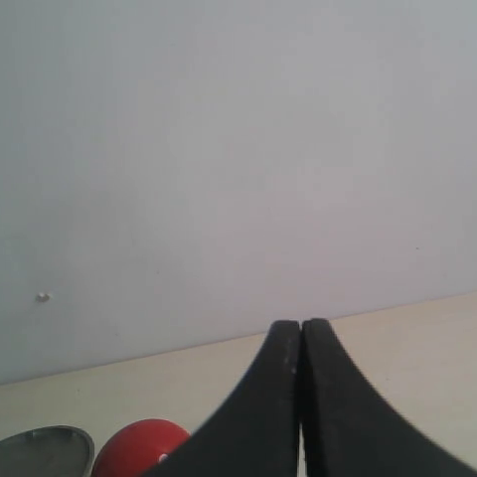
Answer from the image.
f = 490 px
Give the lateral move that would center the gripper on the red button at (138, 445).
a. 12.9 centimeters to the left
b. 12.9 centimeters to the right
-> a.
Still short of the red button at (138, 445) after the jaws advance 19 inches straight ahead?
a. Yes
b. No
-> b.
